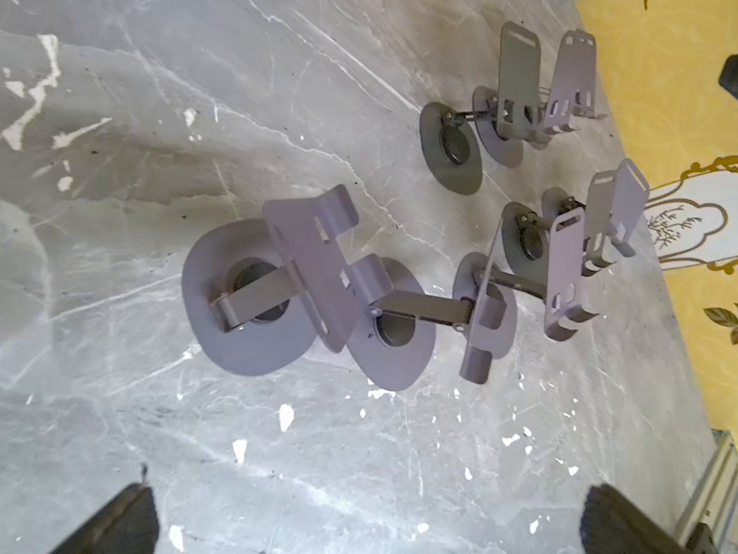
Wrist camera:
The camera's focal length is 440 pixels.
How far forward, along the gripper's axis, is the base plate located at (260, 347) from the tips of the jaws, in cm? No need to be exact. Approx. 14 centimetres
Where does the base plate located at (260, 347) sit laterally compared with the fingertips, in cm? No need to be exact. 6 centimetres to the left
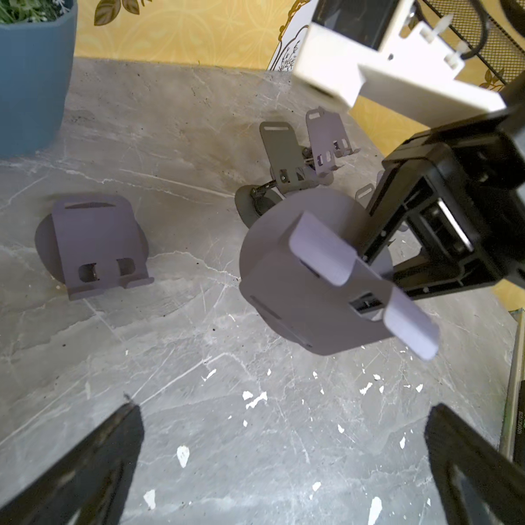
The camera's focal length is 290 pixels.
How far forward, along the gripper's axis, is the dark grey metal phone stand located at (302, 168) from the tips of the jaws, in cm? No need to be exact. Approx. 30 centimetres
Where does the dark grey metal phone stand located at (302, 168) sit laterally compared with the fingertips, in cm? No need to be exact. 3 centimetres to the right
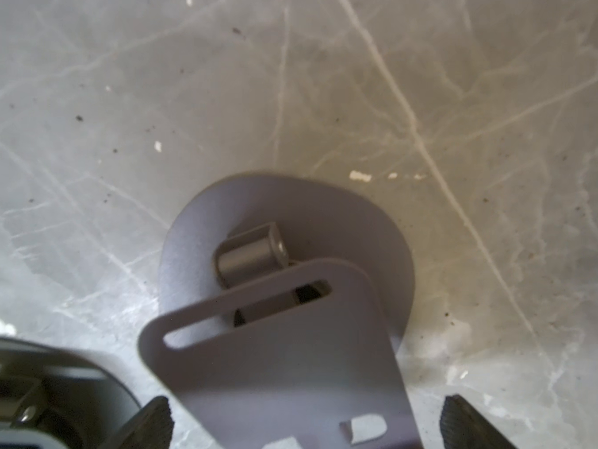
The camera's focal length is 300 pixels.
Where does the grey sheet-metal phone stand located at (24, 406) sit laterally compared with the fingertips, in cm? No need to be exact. 9 centimetres to the left
